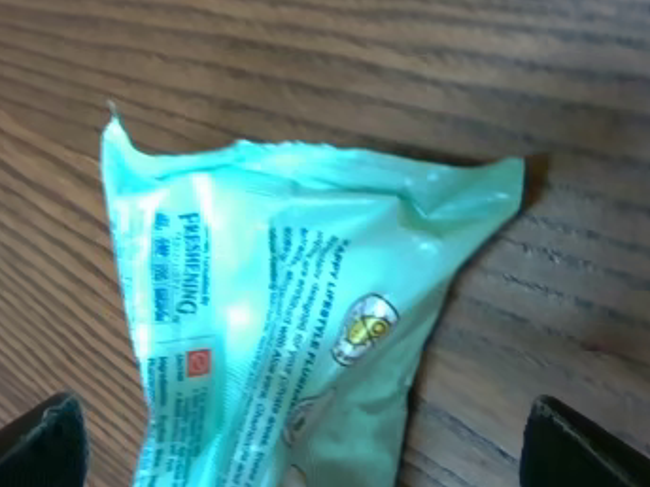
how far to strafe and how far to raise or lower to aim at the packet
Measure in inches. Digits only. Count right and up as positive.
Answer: [+0.0, +0.8]
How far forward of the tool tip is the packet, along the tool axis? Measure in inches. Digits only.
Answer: 1.0
